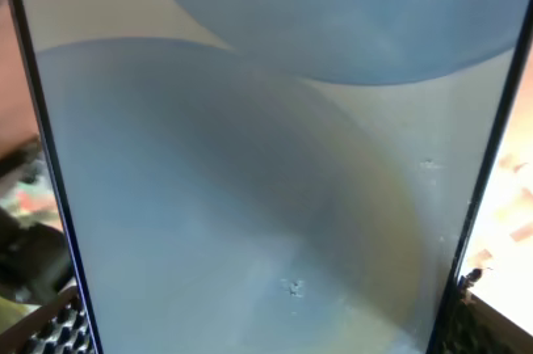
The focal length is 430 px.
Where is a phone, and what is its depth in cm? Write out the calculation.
Pixel: (275, 63)
Opposite edges: (47, 157), (494, 157)
Size in the image = 494 - 47 = 447 px
True size ≈ 7.6 cm
Distance from the camera = focal length · true size / size in the image = 430 · 7.6 / 447 = 7.3 cm
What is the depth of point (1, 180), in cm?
53.7
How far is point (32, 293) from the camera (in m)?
0.453
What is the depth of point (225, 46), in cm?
6.6
